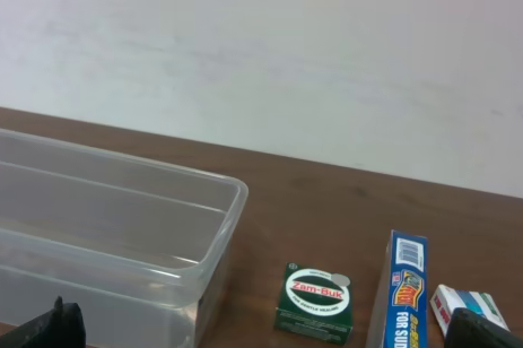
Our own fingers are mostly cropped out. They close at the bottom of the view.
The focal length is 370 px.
What distance along the pointing axis separates the jaws from the small green box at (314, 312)?
6.3 inches

Is the small green box left or right of the robot hand?
right

